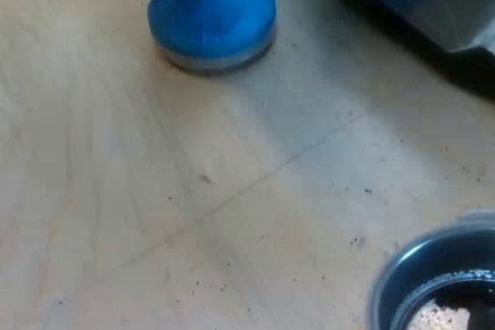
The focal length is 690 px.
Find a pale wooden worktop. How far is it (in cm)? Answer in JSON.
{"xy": [84, 228], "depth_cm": 23.4}
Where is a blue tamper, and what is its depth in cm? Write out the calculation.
Location: (211, 11)
Edge pixels: (148, 9), (275, 9)
Apparent size = 275 - 148 = 127 px
Physical size ~ 4.9 cm
Depth = focal length * physical size / apparent size = 690 * 4.9 / 127 = 26.6 cm
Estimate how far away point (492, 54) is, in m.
0.23
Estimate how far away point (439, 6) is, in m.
0.24
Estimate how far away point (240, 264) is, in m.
0.22
